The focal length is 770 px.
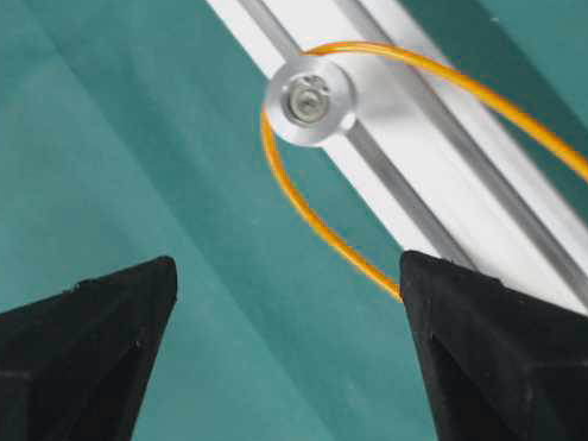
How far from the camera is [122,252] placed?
38.4 cm

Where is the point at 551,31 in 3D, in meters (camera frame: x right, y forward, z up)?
(0.101, 0.306, 0.074)

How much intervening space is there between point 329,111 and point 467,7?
3.50 inches

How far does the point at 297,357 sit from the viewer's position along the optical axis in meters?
0.35

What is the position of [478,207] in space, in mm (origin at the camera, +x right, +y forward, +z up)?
(70, 294, 5)

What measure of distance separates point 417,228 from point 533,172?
1.89 inches

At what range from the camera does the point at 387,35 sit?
0.31m

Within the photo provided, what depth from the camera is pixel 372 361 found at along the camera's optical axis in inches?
13.40

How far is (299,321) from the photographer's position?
35.2 centimetres

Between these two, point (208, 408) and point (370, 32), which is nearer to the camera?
point (370, 32)

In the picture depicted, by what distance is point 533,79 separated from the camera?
1.017 feet

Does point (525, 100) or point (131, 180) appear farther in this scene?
point (131, 180)

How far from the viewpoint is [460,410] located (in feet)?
0.41

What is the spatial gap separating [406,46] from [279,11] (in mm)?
56

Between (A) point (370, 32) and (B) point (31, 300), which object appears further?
(B) point (31, 300)

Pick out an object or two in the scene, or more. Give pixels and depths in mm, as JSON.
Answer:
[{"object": "rubber", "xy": [314, 221], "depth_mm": 279}]

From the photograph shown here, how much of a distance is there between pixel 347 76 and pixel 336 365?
137 mm

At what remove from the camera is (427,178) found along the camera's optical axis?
0.30 m
